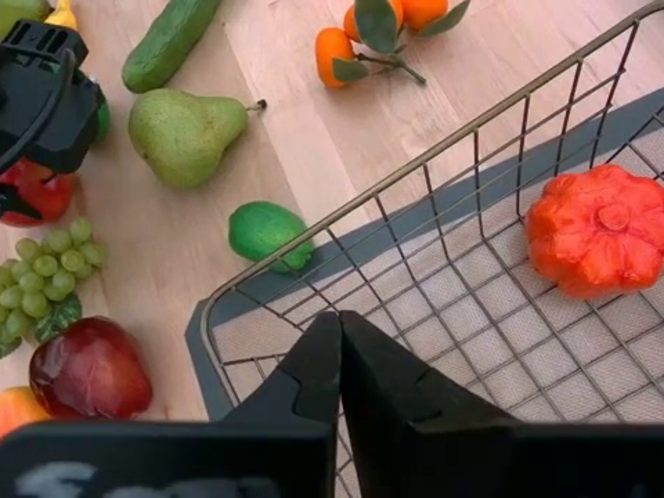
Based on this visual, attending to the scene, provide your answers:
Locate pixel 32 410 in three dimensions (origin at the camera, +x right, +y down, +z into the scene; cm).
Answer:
(-22.5, 12.1, 31.4)

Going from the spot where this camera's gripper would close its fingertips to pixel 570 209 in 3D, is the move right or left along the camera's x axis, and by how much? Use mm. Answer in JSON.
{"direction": "right", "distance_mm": 134}

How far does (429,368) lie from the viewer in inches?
2.94

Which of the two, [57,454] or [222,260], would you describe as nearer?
[57,454]

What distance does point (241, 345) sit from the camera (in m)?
0.343

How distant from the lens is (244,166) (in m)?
0.379

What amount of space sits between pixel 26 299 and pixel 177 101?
0.202 metres

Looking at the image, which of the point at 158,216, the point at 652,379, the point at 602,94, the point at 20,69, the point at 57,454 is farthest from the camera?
the point at 158,216

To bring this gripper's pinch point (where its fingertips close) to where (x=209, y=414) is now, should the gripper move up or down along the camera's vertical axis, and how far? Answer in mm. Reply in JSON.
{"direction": "down", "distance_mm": 108}

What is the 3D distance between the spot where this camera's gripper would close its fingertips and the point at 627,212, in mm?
221

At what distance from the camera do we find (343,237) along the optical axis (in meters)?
0.348

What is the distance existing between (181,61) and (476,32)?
0.260 metres

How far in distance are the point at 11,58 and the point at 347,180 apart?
0.804 ft

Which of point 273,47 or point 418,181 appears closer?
point 418,181

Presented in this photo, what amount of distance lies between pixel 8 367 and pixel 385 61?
425 mm

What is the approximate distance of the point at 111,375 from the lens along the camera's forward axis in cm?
30.0

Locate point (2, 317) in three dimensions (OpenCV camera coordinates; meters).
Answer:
(-0.277, 0.058, 0.348)

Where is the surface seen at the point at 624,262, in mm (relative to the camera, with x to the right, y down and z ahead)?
(157, 7, 254)

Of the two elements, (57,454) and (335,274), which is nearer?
(57,454)

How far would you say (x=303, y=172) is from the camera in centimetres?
36.7

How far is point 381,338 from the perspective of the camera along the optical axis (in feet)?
0.288

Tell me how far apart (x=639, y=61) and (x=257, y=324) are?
33.4cm

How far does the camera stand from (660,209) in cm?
25.8

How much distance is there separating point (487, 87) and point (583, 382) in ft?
0.719

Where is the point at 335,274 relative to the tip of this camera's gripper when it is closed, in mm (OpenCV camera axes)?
(1, 0, 233)

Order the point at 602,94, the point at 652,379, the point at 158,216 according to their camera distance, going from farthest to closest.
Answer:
the point at 158,216
the point at 602,94
the point at 652,379

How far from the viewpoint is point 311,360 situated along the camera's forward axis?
7.7cm
